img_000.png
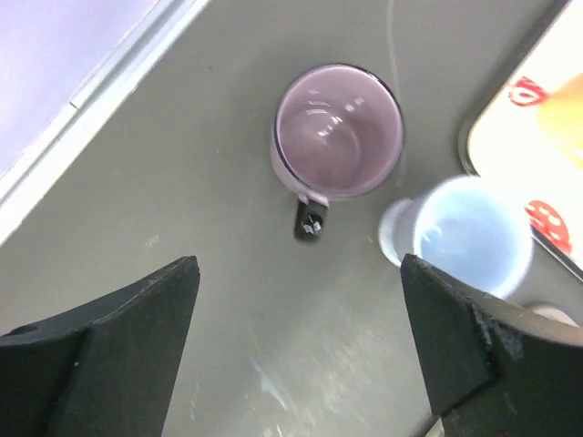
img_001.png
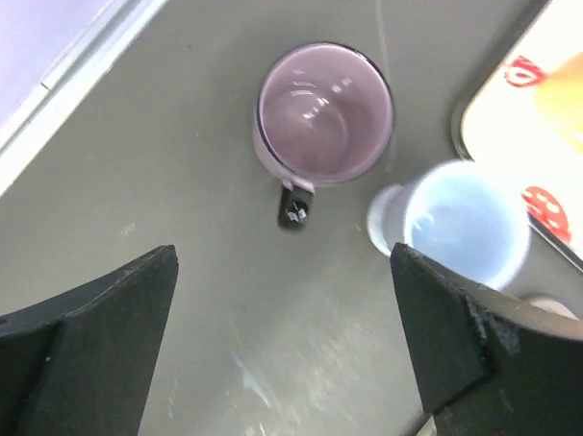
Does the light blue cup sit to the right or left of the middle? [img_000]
right
